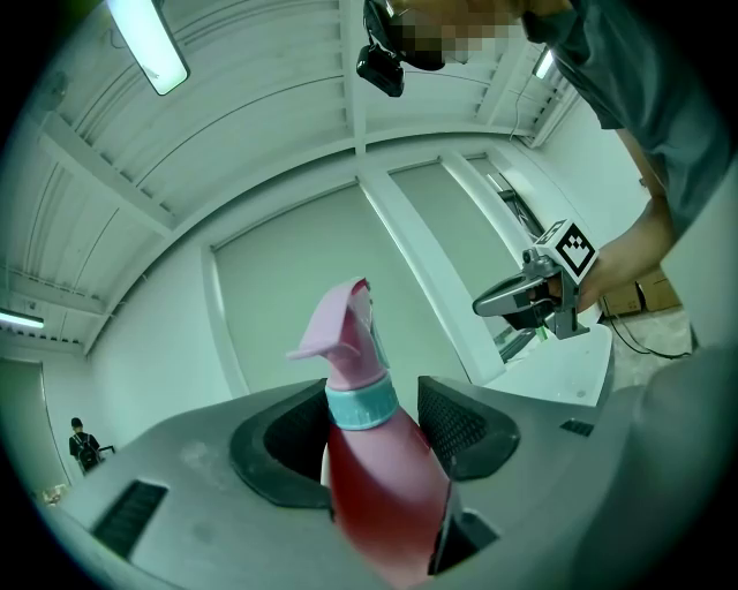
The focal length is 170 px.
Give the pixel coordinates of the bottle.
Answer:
(371, 461)

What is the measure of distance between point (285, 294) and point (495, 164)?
302.1cm

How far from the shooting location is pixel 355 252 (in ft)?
4.39

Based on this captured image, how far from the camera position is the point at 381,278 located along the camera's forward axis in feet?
4.26

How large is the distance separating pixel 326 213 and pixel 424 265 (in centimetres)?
94.4

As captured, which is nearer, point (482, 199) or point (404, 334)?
point (404, 334)

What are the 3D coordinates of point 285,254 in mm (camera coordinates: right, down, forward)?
(-693, -321, 1317)

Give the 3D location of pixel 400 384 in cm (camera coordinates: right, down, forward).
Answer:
(21.0, 63.5, 112.3)

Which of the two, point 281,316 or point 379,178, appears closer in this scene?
point 281,316

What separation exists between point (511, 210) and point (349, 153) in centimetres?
200.5

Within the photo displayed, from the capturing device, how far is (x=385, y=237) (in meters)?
1.38

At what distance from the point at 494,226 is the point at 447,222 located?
0.54m

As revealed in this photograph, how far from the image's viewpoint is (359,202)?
146.1 cm

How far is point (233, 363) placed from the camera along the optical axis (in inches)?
41.40

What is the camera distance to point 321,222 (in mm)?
1395

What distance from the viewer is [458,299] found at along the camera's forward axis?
1.11 meters

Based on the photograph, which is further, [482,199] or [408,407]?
[482,199]

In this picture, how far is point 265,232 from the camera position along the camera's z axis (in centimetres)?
135.8
